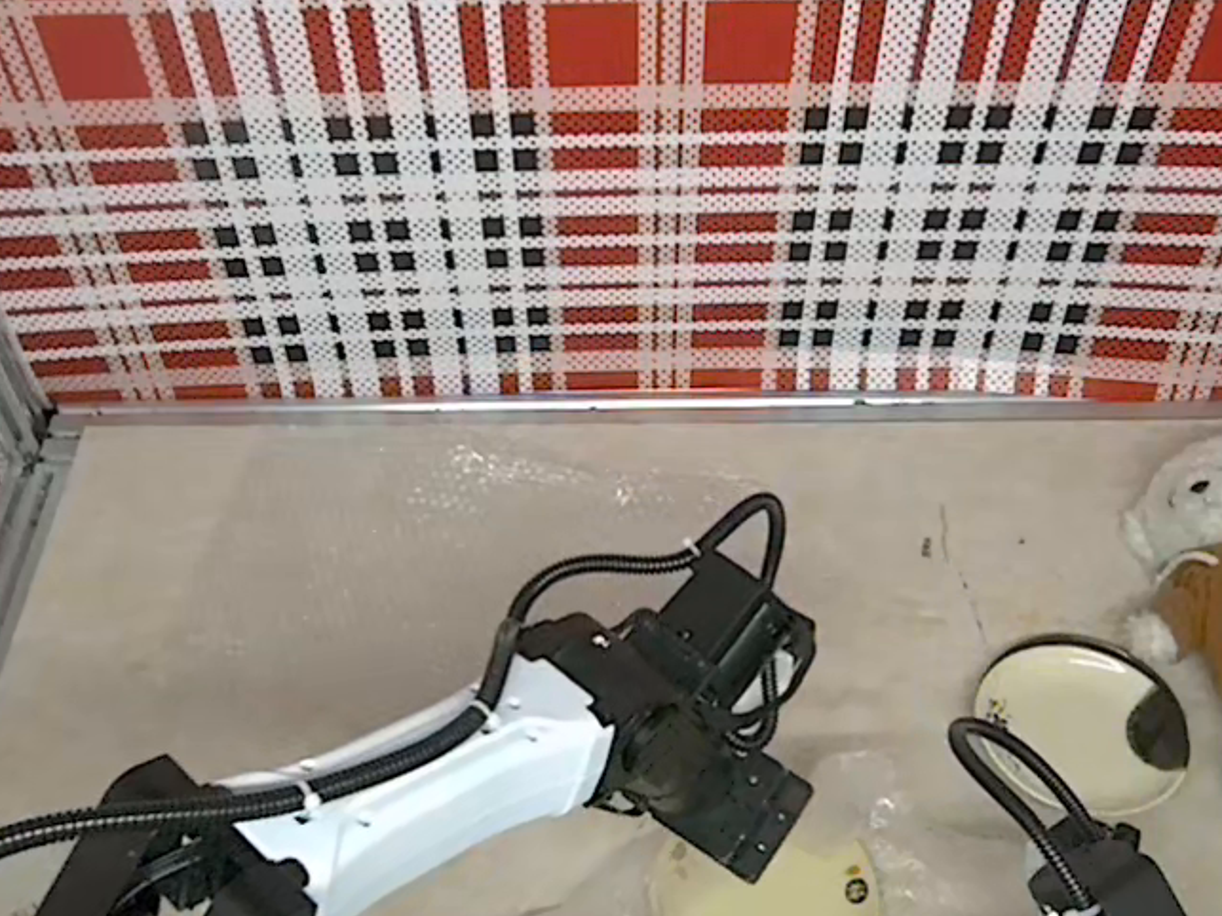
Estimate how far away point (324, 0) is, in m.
0.980
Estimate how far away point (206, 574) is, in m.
1.127
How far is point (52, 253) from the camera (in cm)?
114.5
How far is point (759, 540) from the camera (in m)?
1.144
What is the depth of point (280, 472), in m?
1.196
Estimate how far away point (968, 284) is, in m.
1.205
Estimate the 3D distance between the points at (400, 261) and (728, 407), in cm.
34.3
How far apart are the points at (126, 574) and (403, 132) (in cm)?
41.7
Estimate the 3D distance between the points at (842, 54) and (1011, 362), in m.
0.366
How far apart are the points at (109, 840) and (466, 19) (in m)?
0.694
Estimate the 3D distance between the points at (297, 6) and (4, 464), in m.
0.530
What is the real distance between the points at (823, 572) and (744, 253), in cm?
28.2
